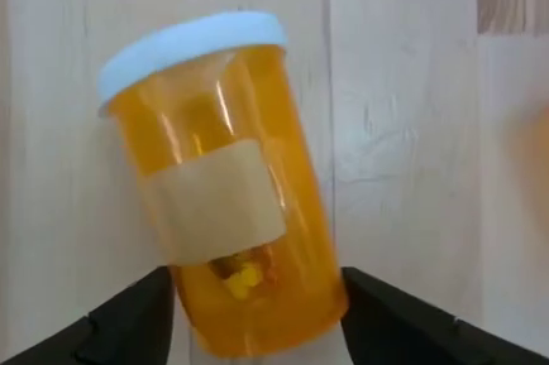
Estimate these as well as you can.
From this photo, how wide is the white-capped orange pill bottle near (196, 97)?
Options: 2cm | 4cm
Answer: 4cm
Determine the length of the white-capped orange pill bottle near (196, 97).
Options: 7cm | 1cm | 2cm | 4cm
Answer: 7cm
